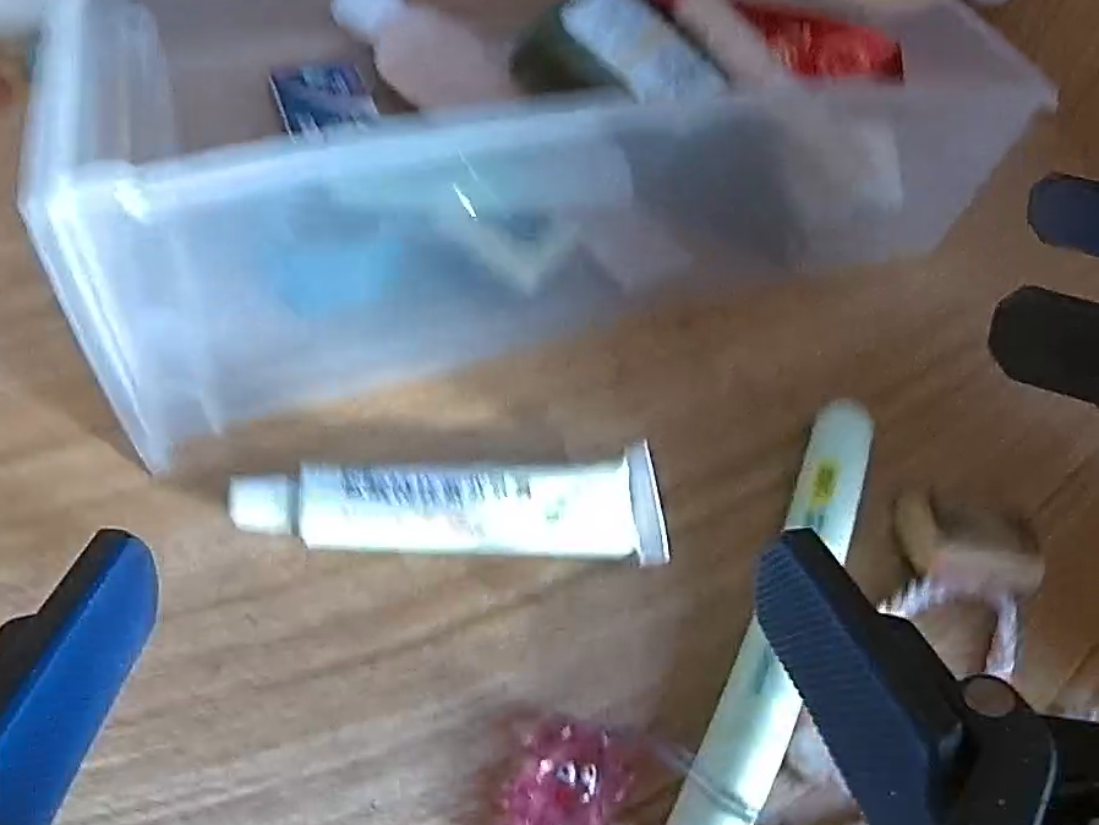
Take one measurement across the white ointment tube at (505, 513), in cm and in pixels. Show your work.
True span ≈ 8.4 cm
Opposite edges: (248, 531), (661, 503)
Apparent span = √((661 - 248)² + (531 - 503)²) = 414 px
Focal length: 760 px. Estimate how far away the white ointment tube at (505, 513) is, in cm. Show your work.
Depth = focal length × true span / apparent span = 760 × 8.4 / 414 = 15.4 cm
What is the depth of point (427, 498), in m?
0.14
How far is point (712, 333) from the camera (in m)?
0.19
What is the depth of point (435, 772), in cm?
12.0
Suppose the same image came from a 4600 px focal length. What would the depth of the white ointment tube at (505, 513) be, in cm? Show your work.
Depth = focal length × true span / apparent span = 4600 × 8.4 / 414 = 93.3 cm
